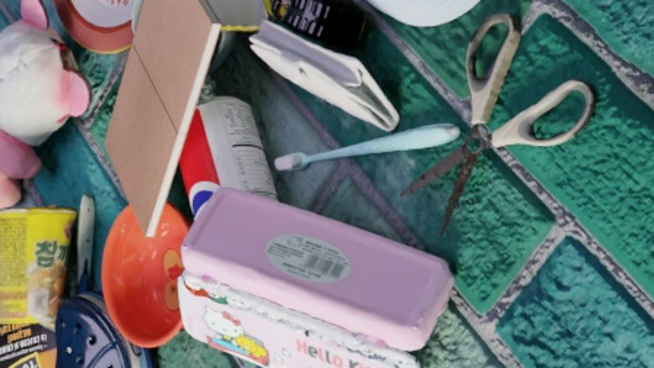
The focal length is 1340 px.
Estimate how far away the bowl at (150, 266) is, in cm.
116.8
